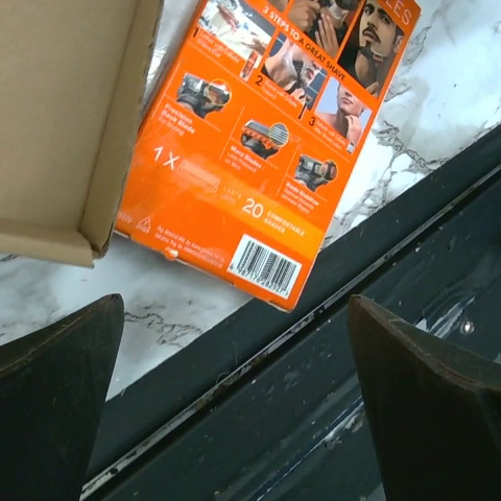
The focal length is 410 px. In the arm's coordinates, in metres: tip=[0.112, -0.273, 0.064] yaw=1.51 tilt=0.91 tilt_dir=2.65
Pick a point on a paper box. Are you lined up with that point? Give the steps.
Paper box: at (29, 88)
Spot straight below the gripper: (186, 287)
Offset right in the image ~ -0.063 m
Offset up in the image ~ 0.083 m
Image right, in the arm's axes = (cos(yaw), sin(yaw)) = (cos(1.51), sin(1.51)) = (0.061, 0.998)
Image up, in the arm's axes = (-sin(yaw), cos(yaw)) = (-0.998, 0.061)
Move = offset right * image right + offset up * image up = -0.063 * (0.061, 0.998) + 0.083 * (-0.998, 0.061) = (-0.087, -0.058) m
New position = tip + move = (0.112, -0.273) + (-0.087, -0.058) = (0.025, -0.331) m
Length of the move = sqrt((-0.087)**2 + (-0.058)**2) = 0.105 m
Lined up (within 0.02 m)? 0.105 >= 0.02, so no
